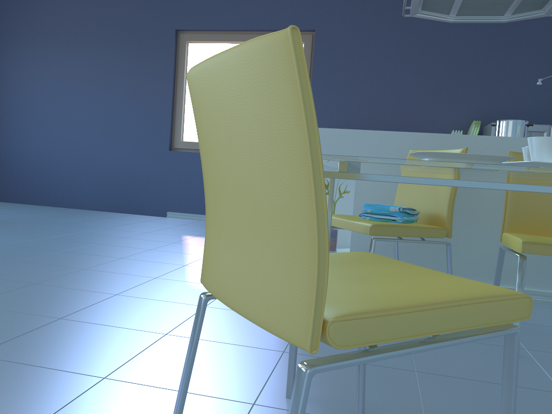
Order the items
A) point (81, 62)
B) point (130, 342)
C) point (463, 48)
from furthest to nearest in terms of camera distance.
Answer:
point (81, 62), point (463, 48), point (130, 342)

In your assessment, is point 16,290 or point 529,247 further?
point 16,290

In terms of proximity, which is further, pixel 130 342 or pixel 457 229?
pixel 457 229

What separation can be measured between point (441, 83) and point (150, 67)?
296 cm

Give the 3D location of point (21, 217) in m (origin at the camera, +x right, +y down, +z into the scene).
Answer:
(-2.27, 0.09, 4.27)

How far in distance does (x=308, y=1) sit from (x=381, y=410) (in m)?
4.34

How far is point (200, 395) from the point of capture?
44.9 inches

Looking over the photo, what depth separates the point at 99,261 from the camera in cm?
262

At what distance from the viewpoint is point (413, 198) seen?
213 cm

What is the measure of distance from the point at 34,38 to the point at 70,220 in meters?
2.43

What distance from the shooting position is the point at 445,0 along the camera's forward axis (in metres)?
2.69

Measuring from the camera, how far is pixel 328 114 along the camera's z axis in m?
4.69

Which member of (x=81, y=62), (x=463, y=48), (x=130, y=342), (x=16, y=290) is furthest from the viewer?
(x=81, y=62)

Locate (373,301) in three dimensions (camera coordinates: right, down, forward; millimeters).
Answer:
(132, 127, 645)

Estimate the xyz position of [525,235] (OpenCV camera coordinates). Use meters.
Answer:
(0.91, 0.11, 1.75)

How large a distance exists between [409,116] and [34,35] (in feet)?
13.7

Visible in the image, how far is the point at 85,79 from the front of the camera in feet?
17.2

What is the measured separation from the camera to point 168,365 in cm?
130

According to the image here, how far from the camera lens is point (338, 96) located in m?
4.66

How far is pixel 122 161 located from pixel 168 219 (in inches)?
34.9

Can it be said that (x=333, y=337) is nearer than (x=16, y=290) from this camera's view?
Yes

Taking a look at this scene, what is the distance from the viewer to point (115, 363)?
50.9 inches

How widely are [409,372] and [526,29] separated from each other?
402 centimetres
